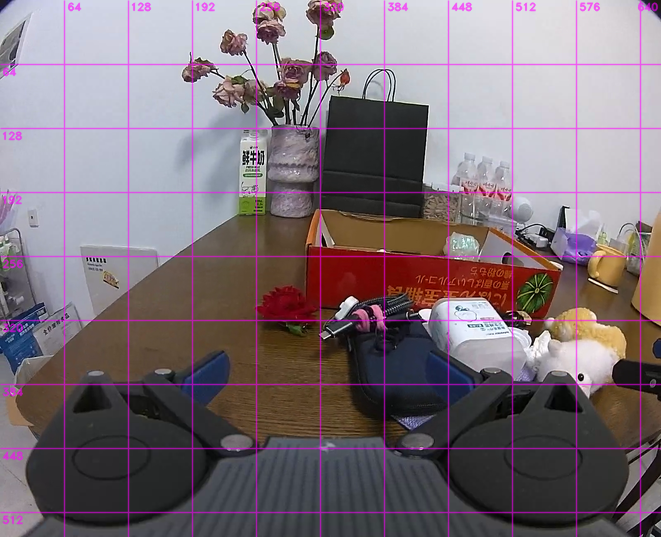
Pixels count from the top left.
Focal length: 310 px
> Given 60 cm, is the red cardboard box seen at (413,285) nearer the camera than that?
yes
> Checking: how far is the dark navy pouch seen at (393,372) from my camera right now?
20.1 cm
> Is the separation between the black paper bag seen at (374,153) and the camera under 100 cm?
yes
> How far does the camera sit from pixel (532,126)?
72.1 cm
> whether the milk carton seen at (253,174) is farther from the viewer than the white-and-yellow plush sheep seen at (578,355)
yes
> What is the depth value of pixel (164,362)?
23.0 cm
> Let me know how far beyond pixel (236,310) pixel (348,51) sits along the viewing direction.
37.0 cm
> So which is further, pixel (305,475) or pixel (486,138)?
pixel (486,138)
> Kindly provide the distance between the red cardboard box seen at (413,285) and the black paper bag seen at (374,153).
49.5 cm
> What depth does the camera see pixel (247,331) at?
28.8 cm
